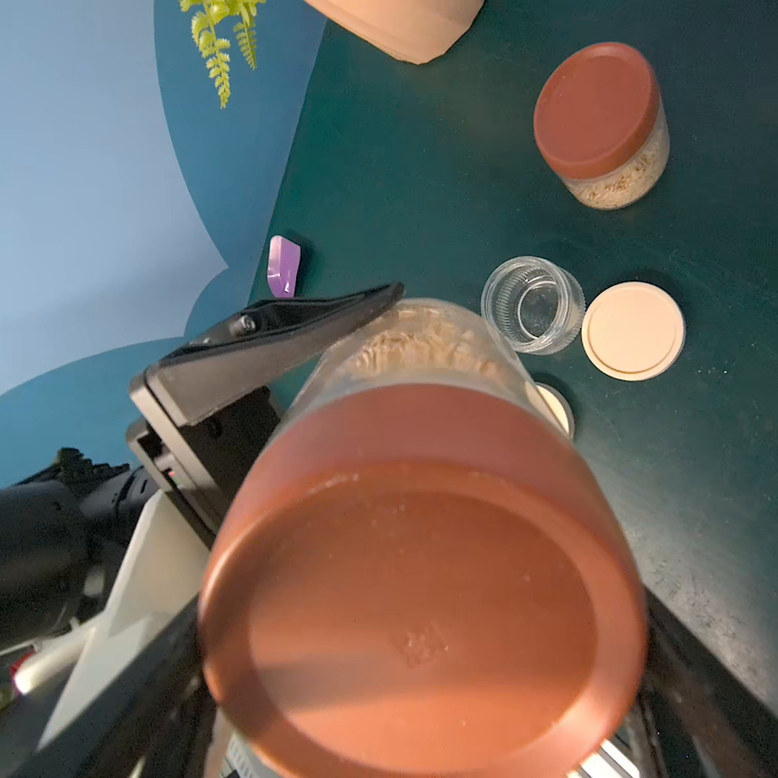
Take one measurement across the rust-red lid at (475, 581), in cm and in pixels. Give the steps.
Actual size ≈ 7.2 cm
Edges: (205, 581), (638, 581)
Apparent size = 638 − 205 = 433 px
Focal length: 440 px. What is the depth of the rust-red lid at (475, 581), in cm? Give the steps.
Distance from the camera = focal length × actual size / apparent size = 440 × 7.2 / 433 = 7.3 cm
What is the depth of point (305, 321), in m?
0.149
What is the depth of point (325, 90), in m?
0.621
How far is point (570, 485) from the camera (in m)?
0.072
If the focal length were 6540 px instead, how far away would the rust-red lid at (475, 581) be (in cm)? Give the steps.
Distance from the camera = focal length × actual size / apparent size = 6540 × 7.2 / 433 = 108.7 cm
